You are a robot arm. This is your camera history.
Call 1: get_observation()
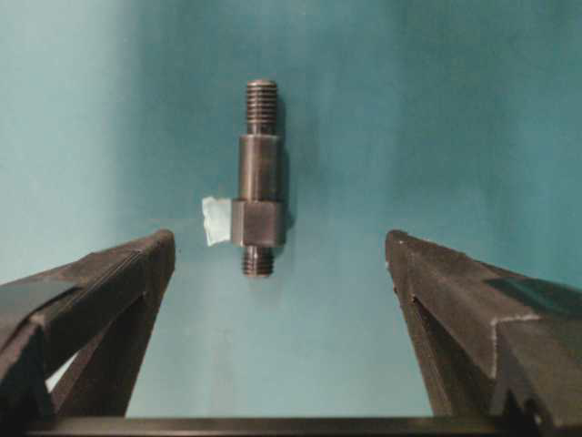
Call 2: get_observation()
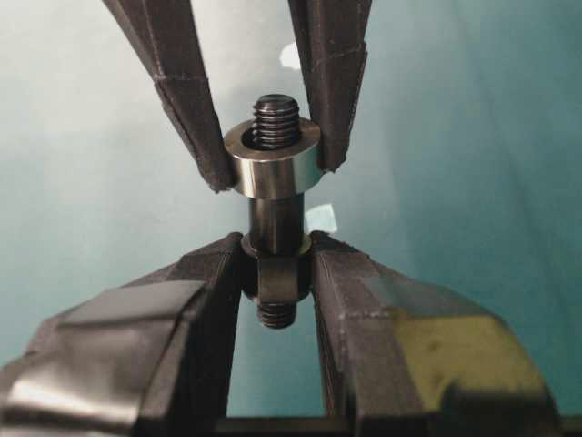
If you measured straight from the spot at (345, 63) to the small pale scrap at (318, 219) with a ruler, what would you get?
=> approx. 13.0 cm
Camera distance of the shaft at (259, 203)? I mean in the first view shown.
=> approx. 19.5 cm
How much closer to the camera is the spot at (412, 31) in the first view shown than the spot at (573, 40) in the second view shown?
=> 5.3 cm
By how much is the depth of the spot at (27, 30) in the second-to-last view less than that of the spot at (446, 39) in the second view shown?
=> 7.4 cm
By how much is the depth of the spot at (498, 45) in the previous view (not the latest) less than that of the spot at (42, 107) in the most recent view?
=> 8.8 cm
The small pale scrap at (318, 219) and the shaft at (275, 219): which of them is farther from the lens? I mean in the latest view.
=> the small pale scrap
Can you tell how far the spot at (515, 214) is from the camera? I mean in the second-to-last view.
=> approx. 21.7 cm
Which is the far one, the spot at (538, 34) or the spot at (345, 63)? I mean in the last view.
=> the spot at (538, 34)
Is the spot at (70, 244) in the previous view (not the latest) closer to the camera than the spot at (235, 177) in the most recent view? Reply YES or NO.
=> NO
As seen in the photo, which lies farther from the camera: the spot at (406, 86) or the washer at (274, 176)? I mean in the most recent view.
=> the spot at (406, 86)
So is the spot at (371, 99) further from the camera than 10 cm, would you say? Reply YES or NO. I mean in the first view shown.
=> YES
